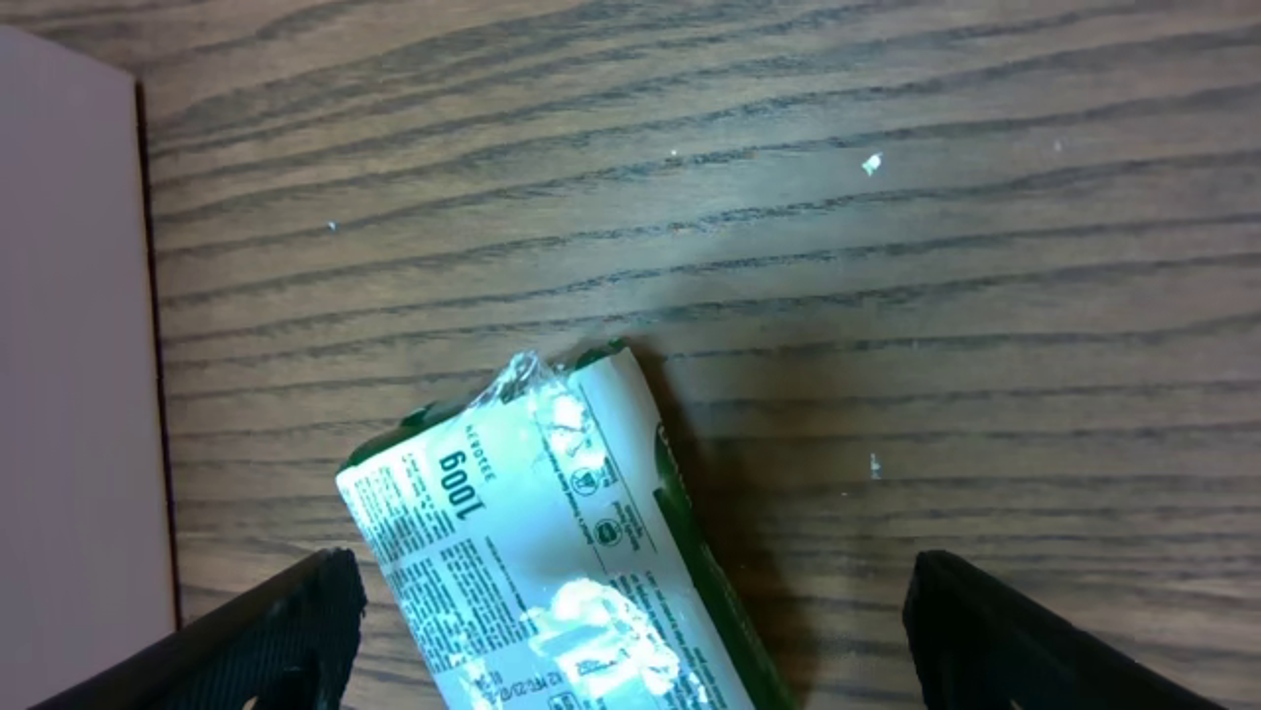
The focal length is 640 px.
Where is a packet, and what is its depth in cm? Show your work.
Position in the image: (519, 503)
Edges: (417, 640), (691, 515)
Span in pixels = sqrt((691 - 417)**2 + (640 - 515)**2) = 301 px
Physical span ~ 5.3 cm
Depth = focal length * physical span / span in pixels = 640 * 5.3 / 301 = 11.3 cm
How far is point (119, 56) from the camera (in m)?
0.146
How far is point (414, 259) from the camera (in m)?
0.137
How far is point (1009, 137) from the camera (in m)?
0.117
